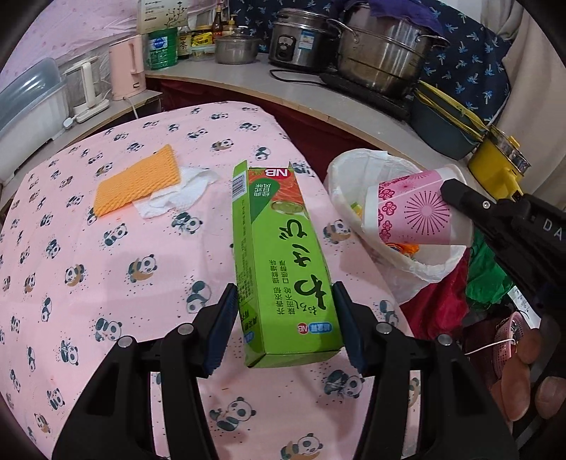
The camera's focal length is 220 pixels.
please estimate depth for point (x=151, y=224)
22.3 centimeters
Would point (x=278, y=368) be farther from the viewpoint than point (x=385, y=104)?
no
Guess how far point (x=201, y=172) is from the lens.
25.8 centimeters
